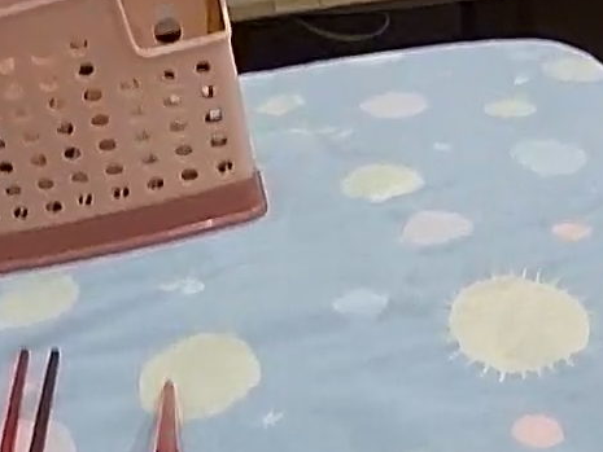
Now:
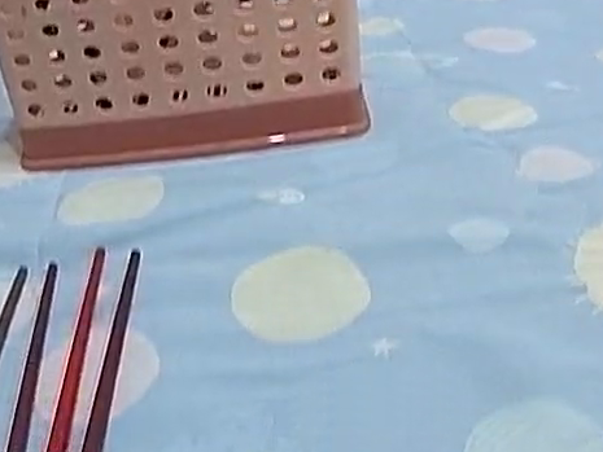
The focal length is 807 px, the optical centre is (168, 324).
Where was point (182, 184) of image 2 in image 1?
[94, 283]
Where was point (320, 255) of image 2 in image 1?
[217, 339]
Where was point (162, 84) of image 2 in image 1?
[71, 192]
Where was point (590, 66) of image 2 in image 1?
[478, 122]
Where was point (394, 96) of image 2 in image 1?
[291, 174]
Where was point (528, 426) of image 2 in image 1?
out of view
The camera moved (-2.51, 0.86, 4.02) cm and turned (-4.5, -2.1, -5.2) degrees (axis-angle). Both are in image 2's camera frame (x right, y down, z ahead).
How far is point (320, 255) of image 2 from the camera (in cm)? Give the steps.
Same point in image 1: (217, 339)
Lens distortion: small
Without the rotation = (217, 339) rotated by (4.5, 2.1, 5.2) degrees = (248, 281)
Parallax in x = 248 - 320 = -72 px
Pixels from centre = 248 - 168 = 80 px
Depth = (focal length · move right - pixels from centre · move ahead) / parallax = (807 · (-2.51) - 80 · 4.02) / (-72) = (-2025.57 - 321.6) / (-72) = -2347.17 / (-72) = 32.6 cm
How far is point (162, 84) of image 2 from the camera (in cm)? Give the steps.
Same point in image 1: (71, 192)
Lens distortion: too large to triangulate
Depth by eye ≈ 38.4 cm
